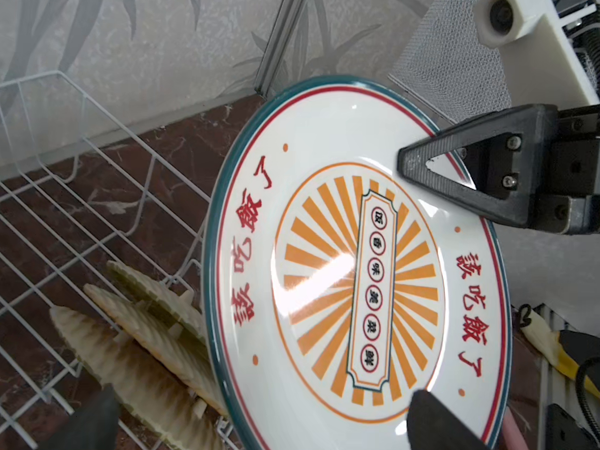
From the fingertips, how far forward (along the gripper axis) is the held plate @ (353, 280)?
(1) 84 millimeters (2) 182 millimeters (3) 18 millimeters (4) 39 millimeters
1
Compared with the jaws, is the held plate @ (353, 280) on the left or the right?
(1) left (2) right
2
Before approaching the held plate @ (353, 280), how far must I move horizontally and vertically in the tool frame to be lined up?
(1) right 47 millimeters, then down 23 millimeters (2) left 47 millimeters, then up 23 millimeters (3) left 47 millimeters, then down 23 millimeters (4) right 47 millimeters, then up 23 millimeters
1
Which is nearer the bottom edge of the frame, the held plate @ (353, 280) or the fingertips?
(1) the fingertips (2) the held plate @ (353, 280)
1
